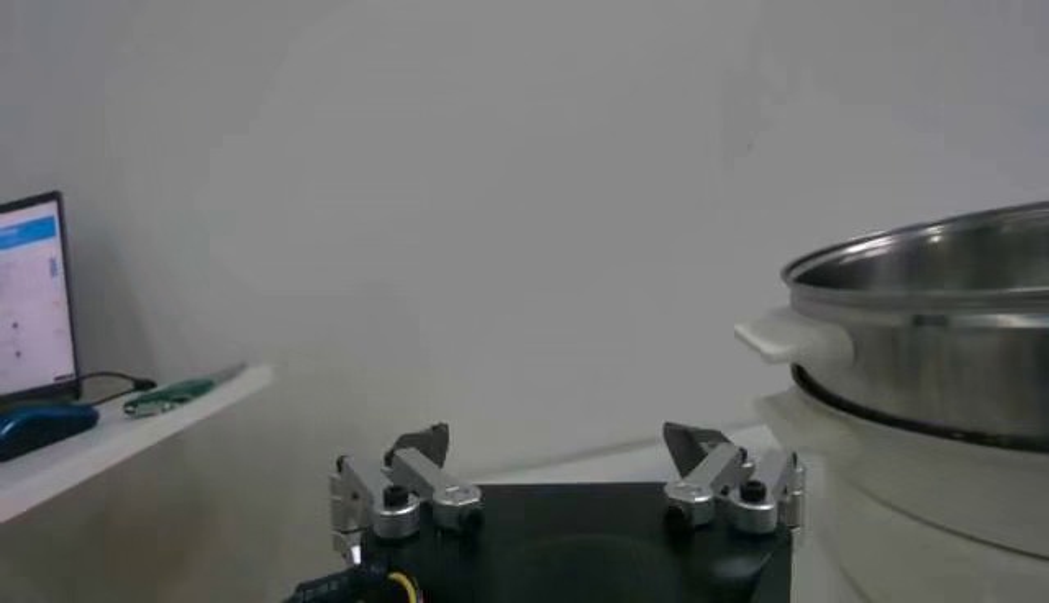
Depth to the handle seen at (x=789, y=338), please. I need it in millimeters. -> Estimated at 317 mm.
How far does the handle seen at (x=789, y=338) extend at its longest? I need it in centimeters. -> around 7.5 cm
